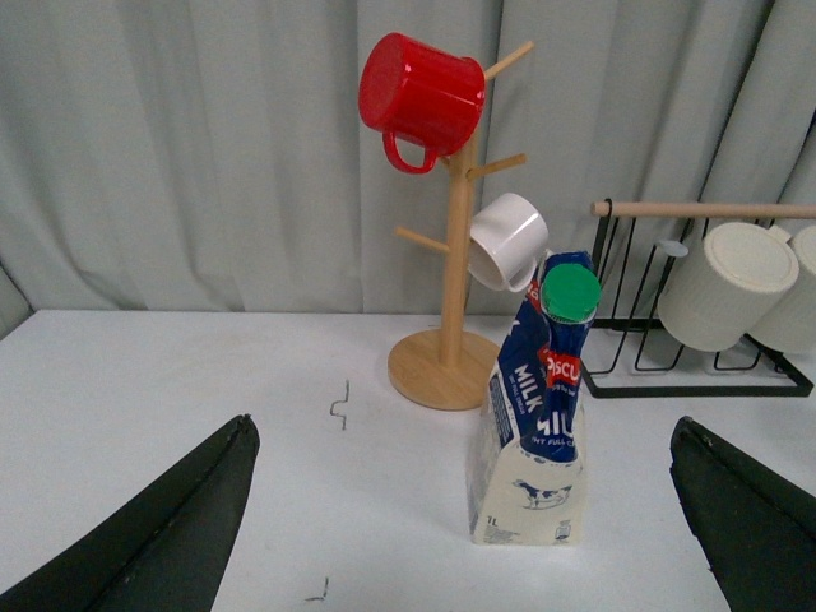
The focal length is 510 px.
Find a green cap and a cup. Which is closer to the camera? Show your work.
Green cap: pixel (570, 292), depth: about 26.9 cm
Cup: pixel (421, 96), depth: about 34.7 cm
Compare the depths: 26.9 < 34.7
Closer: green cap
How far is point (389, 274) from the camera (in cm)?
57.7
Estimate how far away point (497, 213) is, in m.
0.466
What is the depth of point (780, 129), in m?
0.482
